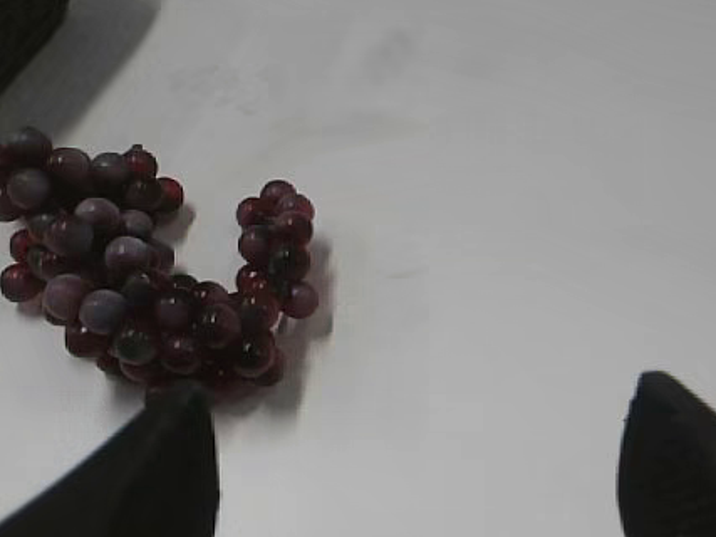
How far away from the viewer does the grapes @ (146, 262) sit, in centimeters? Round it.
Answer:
35 cm.
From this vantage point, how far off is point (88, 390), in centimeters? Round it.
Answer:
37 cm.
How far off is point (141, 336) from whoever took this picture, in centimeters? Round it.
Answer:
33 cm.
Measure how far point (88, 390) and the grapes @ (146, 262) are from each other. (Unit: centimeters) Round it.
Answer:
7 cm.
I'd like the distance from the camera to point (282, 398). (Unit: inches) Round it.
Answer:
14 in.
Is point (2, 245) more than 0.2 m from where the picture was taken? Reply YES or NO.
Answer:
YES.
